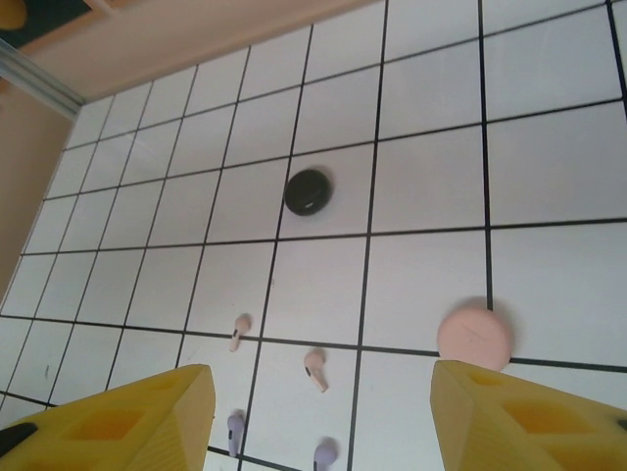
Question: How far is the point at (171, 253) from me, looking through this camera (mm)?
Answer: 466 mm.

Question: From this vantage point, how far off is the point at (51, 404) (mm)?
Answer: 468 mm.

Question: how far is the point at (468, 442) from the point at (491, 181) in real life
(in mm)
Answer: 286 mm.

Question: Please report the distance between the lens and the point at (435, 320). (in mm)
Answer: 299 mm.

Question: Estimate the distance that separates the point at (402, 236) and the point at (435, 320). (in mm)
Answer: 77 mm.

